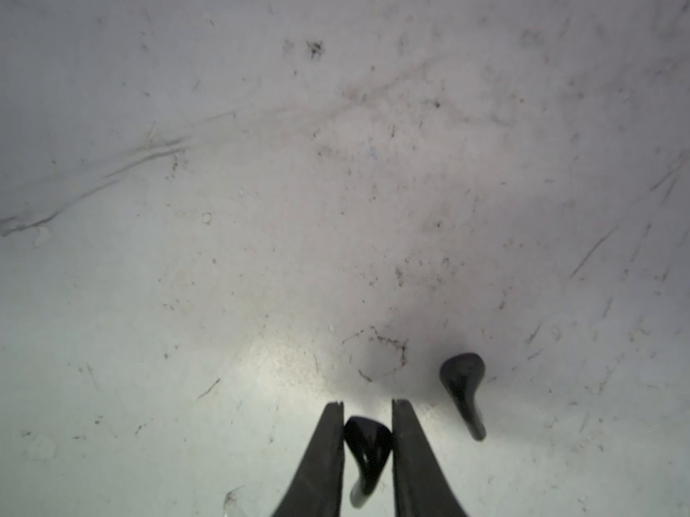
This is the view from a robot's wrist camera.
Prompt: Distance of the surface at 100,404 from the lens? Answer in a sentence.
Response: From where the picture was taken, the surface at 100,404 is about 139 mm away.

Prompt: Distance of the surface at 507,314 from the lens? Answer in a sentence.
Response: From where the picture was taken, the surface at 507,314 is about 104 mm away.

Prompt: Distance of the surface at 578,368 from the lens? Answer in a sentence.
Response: From where the picture was taken, the surface at 578,368 is about 102 mm away.

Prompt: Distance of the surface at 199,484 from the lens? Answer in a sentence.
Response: From where the picture was taken, the surface at 199,484 is about 135 mm away.

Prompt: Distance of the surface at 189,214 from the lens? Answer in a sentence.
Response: From where the picture was taken, the surface at 189,214 is about 121 mm away.

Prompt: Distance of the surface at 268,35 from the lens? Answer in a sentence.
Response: From where the picture was taken, the surface at 268,35 is about 107 mm away.

